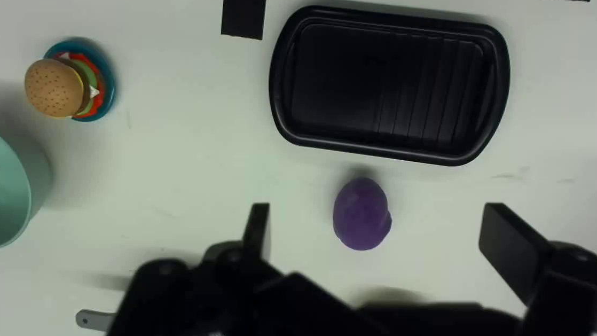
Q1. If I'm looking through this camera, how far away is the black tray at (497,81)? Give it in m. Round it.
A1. 0.42 m

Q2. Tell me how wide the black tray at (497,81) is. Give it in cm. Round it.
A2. 16 cm

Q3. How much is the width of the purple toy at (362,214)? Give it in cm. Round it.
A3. 7 cm

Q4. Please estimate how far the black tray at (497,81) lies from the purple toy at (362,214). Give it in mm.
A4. 206 mm

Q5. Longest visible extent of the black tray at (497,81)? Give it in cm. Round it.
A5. 26 cm

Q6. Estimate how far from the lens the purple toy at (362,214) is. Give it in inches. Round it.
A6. 18 in

